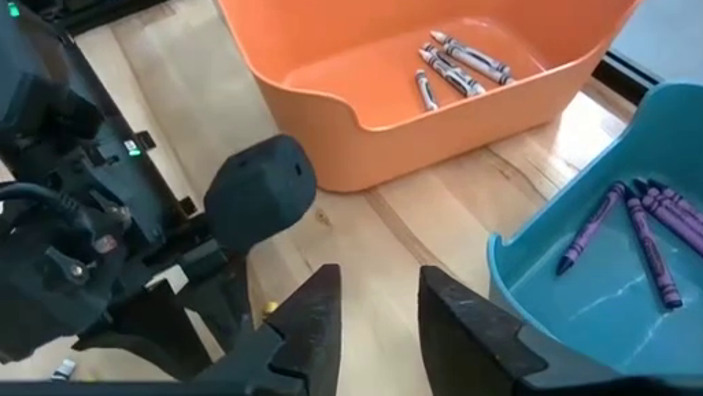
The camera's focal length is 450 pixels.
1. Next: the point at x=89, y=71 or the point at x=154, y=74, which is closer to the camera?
The point at x=89, y=71
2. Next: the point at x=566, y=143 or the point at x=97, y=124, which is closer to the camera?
The point at x=97, y=124
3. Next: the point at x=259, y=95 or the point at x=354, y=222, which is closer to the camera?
The point at x=354, y=222
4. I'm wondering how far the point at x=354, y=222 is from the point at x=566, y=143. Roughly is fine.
Approximately 18 cm
